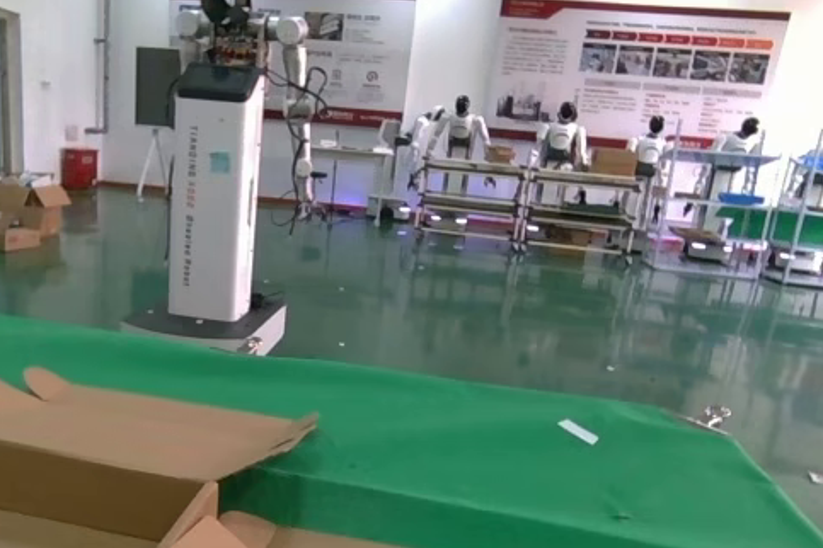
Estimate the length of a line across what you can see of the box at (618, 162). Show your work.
Actual size ≈ 35.2 cm
Edge pixels: (593, 159), (635, 165)
Apparent size = √((635 - 593)² + (165 - 159)²) = 42 px
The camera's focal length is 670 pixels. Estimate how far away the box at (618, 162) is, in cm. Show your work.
Distance = focal length × actual size / apparent size = 670 × 35.2 / 42 = 561.5 cm
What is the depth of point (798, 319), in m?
4.471
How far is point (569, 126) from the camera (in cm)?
586.3
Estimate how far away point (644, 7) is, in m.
5.828
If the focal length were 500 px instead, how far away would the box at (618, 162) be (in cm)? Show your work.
Distance = focal length × actual size / apparent size = 500 × 35.2 / 42 = 419.0 cm
